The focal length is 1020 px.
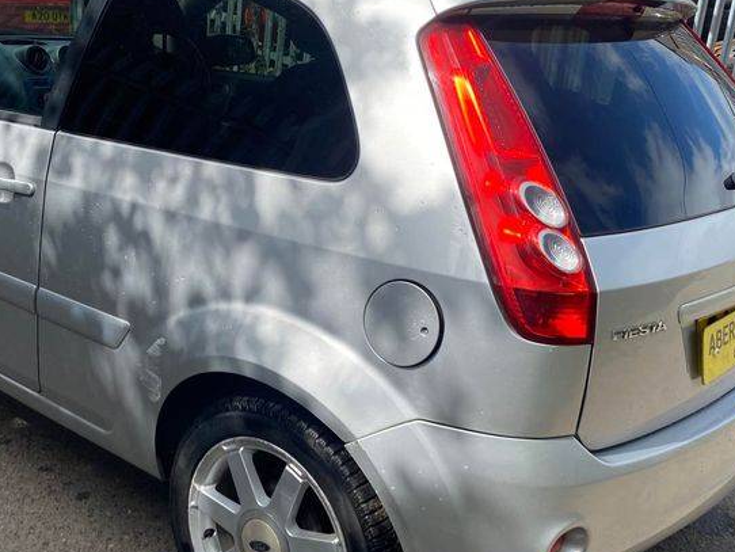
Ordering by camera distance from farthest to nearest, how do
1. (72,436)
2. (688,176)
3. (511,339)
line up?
(72,436), (688,176), (511,339)

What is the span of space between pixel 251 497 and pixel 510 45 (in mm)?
1208

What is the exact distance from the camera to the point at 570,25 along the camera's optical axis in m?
2.45

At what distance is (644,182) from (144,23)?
135cm

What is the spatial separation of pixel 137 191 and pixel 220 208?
0.28 metres

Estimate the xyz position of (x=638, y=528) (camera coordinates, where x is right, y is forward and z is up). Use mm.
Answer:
(611, 2339, -571)

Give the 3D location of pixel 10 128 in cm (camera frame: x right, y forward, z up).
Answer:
(-103, 289, 43)

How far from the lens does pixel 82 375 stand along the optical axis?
279 centimetres

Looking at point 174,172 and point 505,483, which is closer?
point 505,483

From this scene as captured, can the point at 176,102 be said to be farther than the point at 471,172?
Yes

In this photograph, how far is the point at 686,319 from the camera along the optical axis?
2.33m

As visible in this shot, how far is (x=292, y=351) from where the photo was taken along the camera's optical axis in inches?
88.1

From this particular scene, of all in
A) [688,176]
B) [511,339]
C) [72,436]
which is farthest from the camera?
[72,436]

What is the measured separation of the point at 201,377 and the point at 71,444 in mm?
1238

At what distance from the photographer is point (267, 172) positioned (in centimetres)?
235

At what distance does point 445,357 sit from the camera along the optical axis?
6.86 ft

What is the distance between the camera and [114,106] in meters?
2.69

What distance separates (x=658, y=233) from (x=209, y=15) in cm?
123

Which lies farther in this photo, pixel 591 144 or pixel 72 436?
pixel 72 436

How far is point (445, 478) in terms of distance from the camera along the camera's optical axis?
2109 mm

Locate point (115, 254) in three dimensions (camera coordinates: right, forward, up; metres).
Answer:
(-0.65, 2.60, 0.06)

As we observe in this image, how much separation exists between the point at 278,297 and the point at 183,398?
48 cm

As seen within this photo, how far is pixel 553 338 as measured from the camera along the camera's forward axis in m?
2.07
